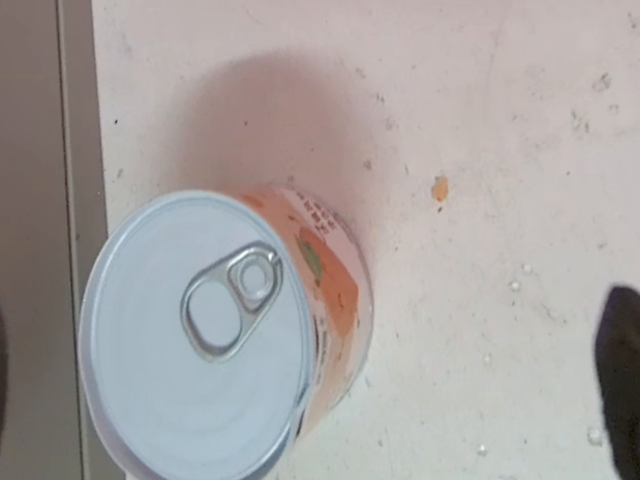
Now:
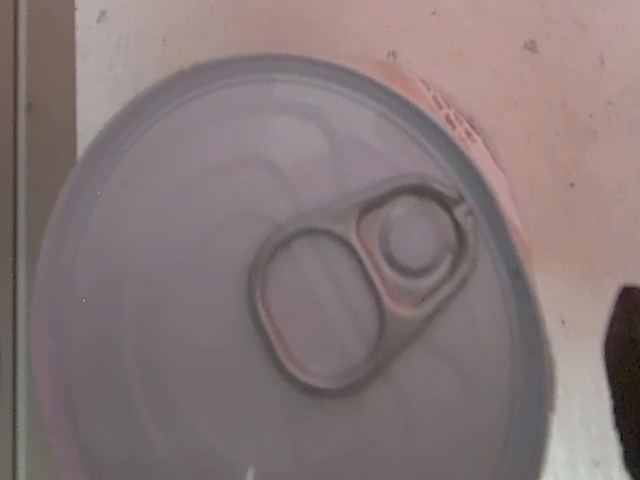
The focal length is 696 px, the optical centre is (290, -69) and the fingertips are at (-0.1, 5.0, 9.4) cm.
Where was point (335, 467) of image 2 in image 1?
[223, 388]
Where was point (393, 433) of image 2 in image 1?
[248, 370]
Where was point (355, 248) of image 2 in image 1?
[228, 281]
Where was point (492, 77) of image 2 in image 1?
[347, 186]
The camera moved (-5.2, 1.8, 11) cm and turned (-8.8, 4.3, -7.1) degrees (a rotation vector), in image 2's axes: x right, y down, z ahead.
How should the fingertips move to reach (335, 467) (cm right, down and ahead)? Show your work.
In image 1: (223, 388)
Lens distortion: small
Without the rotation = (223, 388) rotated by (8.8, -4.3, 7.1) degrees = (131, 239)
Shift in y = 239 - 467 = -228 px
Pixels from centre = 239 - (-69) = 308 px
Depth = (focal length * move down - pixels from centre * move ahead) / shift = (696 * 1.8 - 308 * 11) / (-228) = (1252.8 - 3388) / (-228) = -2135.2 / (-228) = 9.4 cm
Right of the camera ~ 0.6 cm
Down from the camera ~ 6.8 cm
Offset = (right, down, depth) - fingertips = (0.6, 6.8, 9.4) - (-0.1, 5.0, 9.4) = (0.7, 1.8, 0.0) cm
Between the fingers? maybe
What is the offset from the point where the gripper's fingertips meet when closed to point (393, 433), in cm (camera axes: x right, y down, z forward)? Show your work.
In image 1: (248, 370)
Lens distortion: small
Without the rotation = (248, 370) rotated by (8.8, -4.3, 7.1) degrees = (157, 226)
Shift in x = 157 - 393 = -236 px
Pixels from centre = 157 - 290 = -133 px
Depth = (focal length * move right - pixels from centre * move ahead) / shift = (696 * (-5.2) - (-133) * 11) / (-236) = (-3619.2 - (-1463)) / (-236) = -2156.2 / (-236) = 9.1 cm
Right of the camera ~ 1.4 cm
Down from the camera ~ 6.2 cm
Offset = (right, down, depth) - fingertips = (1.4, 6.2, 9.1) - (-0.1, 5.0, 9.4) = (1.5, 1.2, -0.3) cm
Between the fingers? yes
